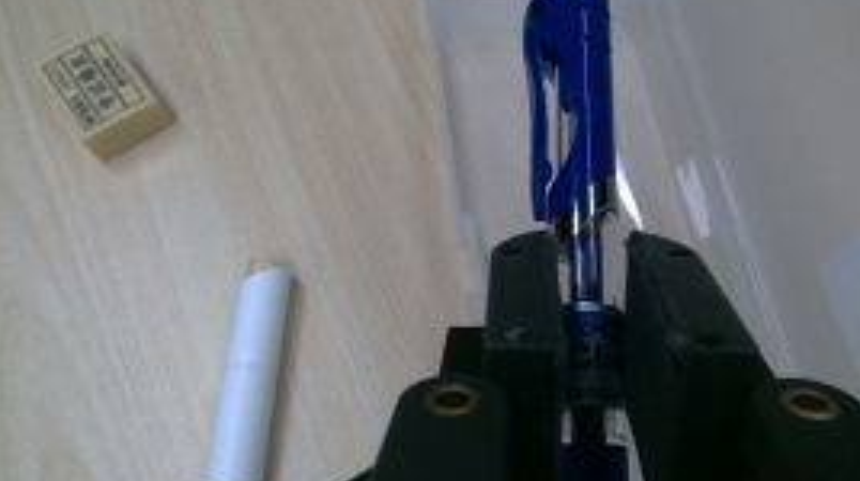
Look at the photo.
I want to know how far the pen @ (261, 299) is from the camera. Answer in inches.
Close to 7 in.
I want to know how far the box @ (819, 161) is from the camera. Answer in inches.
Close to 6 in.
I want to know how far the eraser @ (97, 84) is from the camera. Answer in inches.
Close to 8 in.
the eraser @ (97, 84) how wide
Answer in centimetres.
It's about 2 cm across.
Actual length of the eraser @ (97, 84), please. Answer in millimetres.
I make the eraser @ (97, 84) about 32 mm.
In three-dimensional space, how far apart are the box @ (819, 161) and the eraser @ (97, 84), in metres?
roughly 0.19 m
